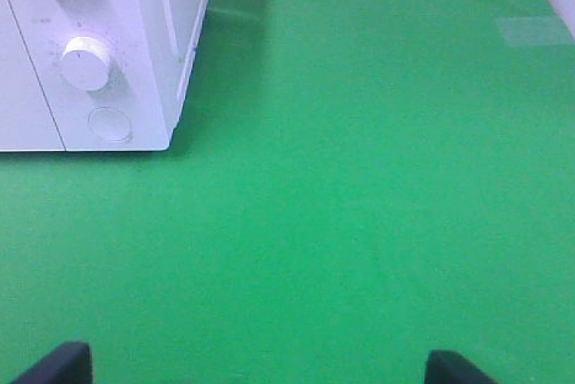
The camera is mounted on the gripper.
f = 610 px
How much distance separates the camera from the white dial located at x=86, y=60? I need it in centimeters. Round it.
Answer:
45 centimeters
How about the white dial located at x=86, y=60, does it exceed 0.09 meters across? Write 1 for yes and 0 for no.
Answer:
0
